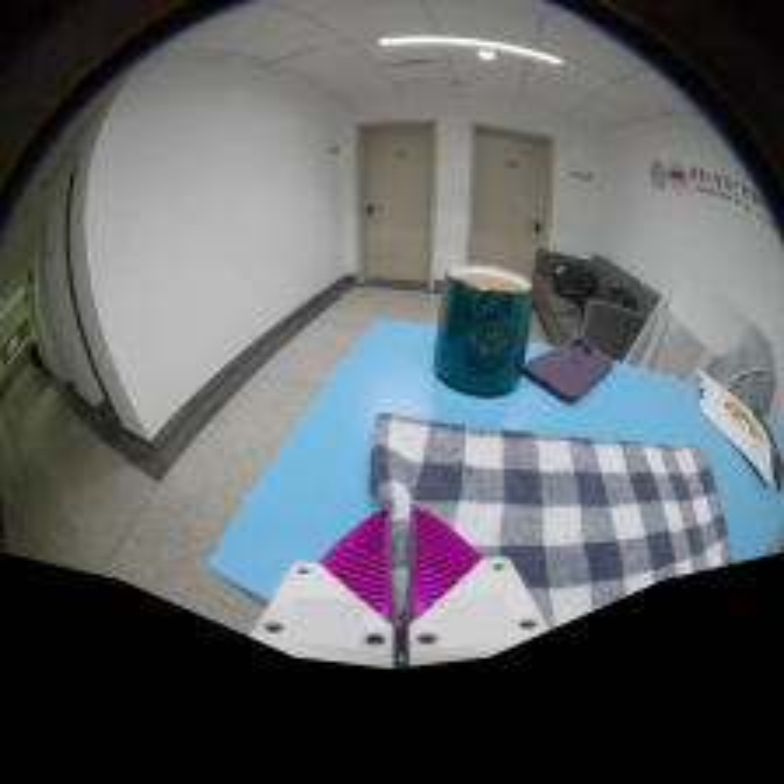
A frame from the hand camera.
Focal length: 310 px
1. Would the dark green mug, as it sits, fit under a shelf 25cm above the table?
yes
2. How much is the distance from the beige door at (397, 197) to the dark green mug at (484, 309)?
368.6cm
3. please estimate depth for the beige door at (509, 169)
266.0cm
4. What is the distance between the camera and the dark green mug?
27.6cm
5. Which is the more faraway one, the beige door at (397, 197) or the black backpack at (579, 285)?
the beige door
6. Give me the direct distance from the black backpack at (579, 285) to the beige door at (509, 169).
172.7cm
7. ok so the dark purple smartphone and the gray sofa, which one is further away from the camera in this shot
the gray sofa
